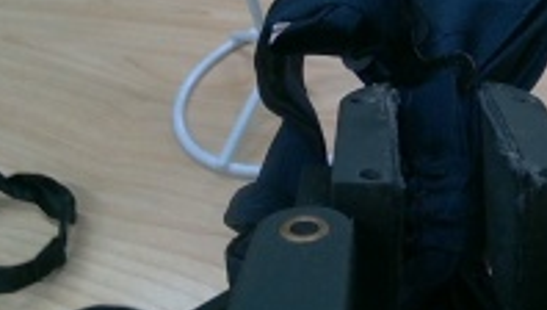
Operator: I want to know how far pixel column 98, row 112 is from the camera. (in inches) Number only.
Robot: 14.0
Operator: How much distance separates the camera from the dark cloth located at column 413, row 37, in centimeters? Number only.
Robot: 11.6
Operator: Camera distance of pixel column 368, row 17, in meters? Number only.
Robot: 0.108
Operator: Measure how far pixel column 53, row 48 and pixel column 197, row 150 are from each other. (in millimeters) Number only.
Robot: 177
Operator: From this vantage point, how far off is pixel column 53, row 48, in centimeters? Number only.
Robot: 42.6
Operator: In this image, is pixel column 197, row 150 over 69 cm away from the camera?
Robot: No
